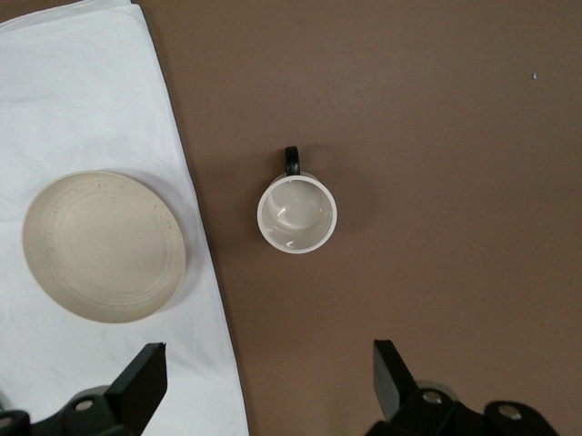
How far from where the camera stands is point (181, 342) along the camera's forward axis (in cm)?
55.1

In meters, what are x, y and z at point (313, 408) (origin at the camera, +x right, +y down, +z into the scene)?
(0.034, 0.322, 0.595)

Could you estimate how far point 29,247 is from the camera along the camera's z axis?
0.487 metres

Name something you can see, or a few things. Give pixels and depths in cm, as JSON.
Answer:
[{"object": "mug", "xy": [296, 211], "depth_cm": 49.9}]

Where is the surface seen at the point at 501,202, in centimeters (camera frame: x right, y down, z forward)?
(29.9, -2.5, 50.1)

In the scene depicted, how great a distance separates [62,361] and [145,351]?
553 millimetres

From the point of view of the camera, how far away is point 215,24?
0.439 m

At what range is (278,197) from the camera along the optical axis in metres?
0.491

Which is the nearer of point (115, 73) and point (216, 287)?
point (115, 73)

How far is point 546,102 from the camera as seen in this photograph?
0.465m

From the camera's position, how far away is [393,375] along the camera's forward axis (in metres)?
0.118

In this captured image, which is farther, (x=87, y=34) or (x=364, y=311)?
(x=364, y=311)

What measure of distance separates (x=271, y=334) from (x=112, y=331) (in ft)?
0.814

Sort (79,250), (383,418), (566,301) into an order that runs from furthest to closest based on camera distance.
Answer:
1. (383,418)
2. (566,301)
3. (79,250)

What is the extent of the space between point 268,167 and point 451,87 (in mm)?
264

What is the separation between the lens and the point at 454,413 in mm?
98

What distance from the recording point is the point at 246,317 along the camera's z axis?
547mm

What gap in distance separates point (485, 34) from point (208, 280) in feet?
1.641
